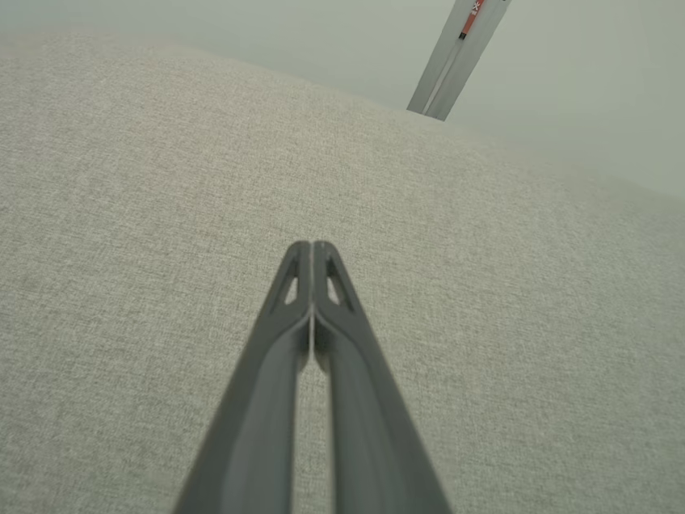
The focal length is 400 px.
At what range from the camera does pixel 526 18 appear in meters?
0.632

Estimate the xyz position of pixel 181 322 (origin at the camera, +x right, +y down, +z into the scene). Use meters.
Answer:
(-0.076, 0.031, 0.181)

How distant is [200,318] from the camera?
0.185 meters

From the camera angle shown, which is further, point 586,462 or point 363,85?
point 363,85

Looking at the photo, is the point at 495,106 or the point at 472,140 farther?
the point at 495,106

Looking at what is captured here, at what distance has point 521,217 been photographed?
13.00 inches

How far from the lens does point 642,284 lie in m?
0.323

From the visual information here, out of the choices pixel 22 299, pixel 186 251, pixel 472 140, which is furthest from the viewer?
pixel 472 140

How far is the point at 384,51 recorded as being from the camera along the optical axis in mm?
677

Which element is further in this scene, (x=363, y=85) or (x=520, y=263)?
(x=363, y=85)

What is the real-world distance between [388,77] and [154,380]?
0.686m

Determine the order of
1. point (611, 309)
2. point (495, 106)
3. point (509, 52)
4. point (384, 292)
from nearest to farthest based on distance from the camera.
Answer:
point (384, 292), point (611, 309), point (509, 52), point (495, 106)

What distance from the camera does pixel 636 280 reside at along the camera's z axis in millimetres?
323

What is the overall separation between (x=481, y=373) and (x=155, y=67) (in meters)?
0.354

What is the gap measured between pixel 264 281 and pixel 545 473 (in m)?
0.162

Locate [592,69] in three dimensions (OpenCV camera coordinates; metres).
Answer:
(0.424, -0.319, 0.687)

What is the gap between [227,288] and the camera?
0.653 feet

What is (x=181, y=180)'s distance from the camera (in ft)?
0.777

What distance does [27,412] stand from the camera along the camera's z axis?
140mm

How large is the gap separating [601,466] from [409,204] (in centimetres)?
18.3

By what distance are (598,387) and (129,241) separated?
0.271 meters

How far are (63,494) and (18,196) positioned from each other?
0.505 feet

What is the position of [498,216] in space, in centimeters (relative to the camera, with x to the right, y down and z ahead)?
(12.1, -3.2, 32.1)
